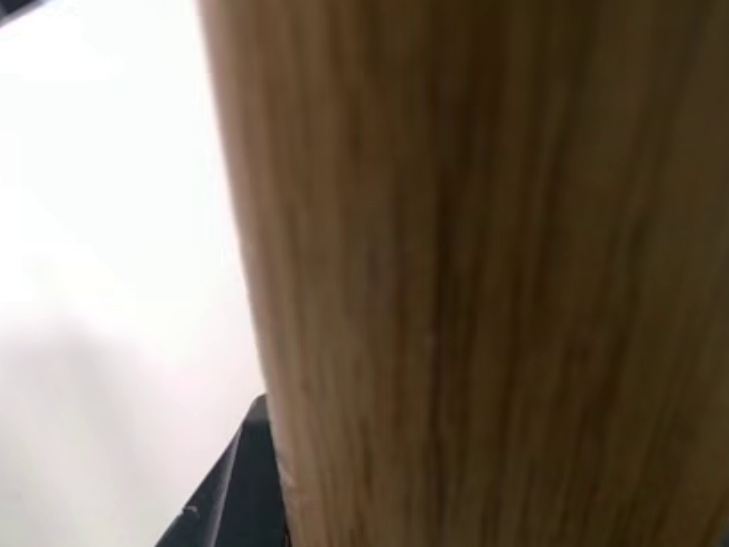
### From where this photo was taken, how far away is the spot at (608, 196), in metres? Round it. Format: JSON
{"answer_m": 0.04}

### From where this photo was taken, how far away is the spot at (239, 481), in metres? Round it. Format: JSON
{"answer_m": 0.07}

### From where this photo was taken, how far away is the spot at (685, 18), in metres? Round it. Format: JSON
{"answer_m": 0.03}

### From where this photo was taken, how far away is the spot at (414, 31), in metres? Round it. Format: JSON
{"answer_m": 0.03}

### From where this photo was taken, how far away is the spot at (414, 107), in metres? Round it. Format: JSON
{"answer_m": 0.04}

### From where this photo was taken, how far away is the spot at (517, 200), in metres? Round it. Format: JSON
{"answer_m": 0.04}

